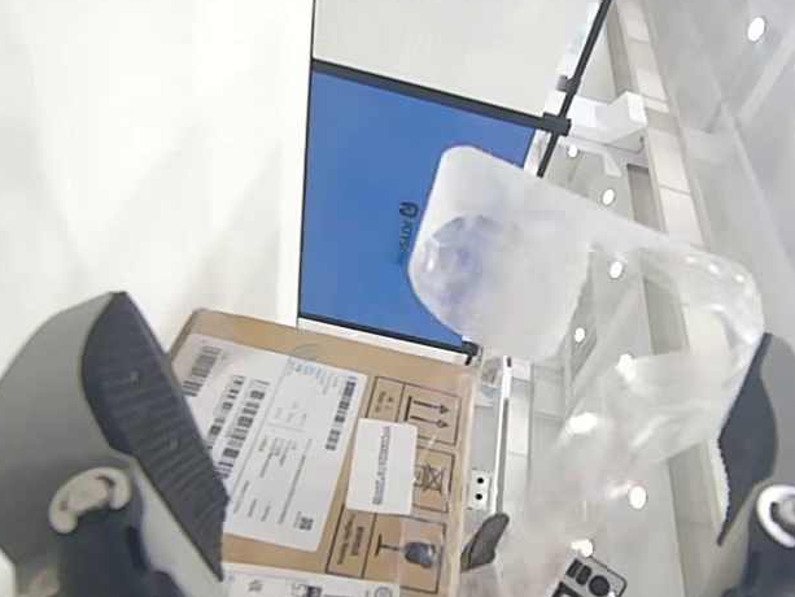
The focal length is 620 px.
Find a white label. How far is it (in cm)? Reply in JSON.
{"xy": [385, 449], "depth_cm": 29.8}
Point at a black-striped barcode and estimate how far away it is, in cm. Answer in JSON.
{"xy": [208, 358], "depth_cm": 30.1}
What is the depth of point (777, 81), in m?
5.951
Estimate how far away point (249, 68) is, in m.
0.332
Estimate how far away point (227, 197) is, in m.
0.346
